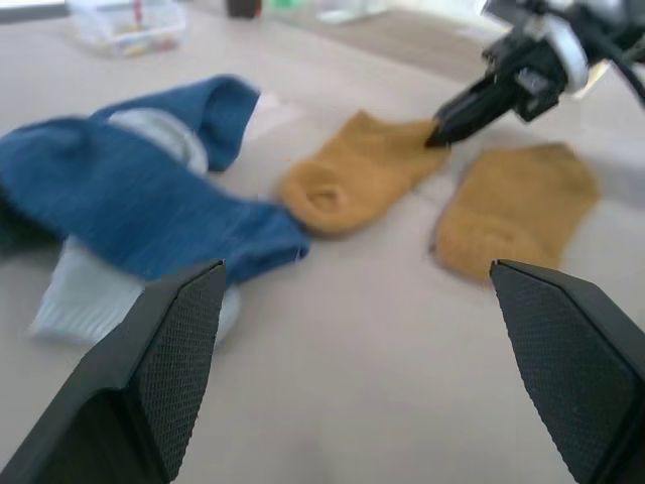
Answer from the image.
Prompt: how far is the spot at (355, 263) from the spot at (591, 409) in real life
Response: 6.8in

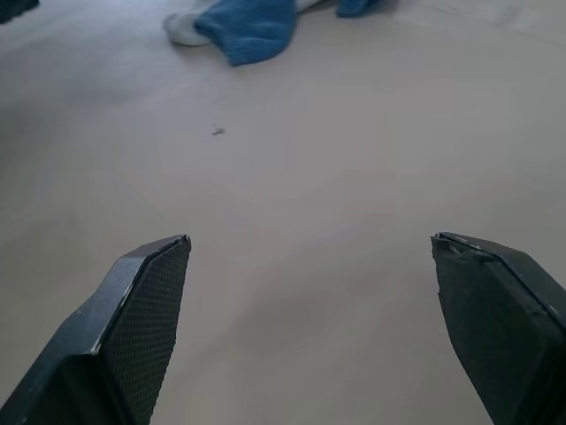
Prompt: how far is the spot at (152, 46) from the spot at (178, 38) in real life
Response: 1.1in

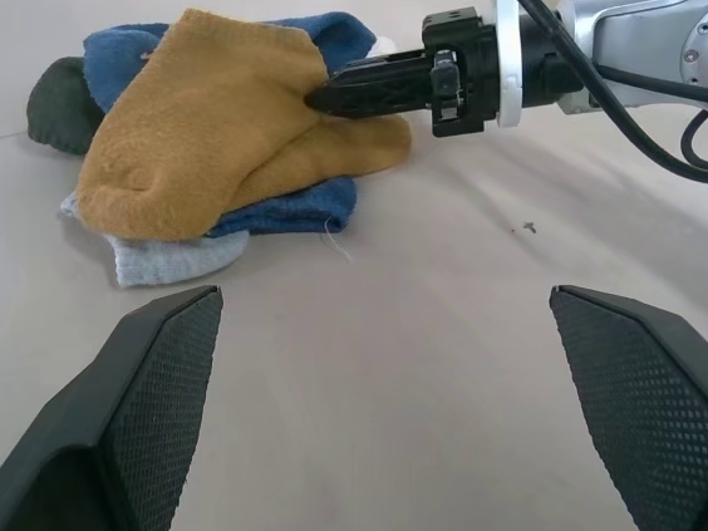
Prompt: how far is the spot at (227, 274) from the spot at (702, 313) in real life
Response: 8.9in

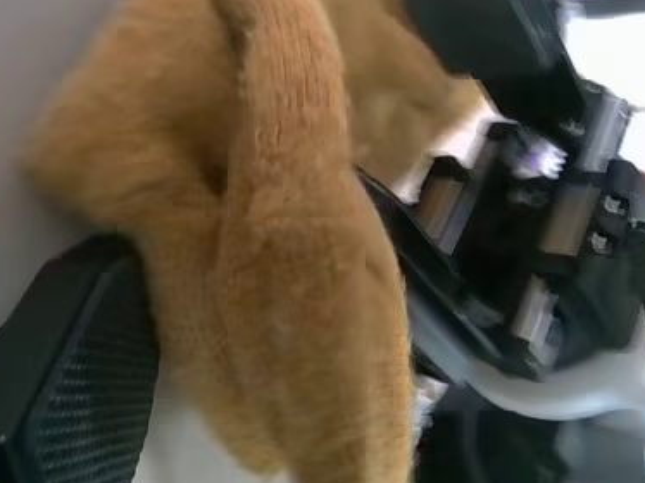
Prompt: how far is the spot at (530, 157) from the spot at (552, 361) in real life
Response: 2.0in

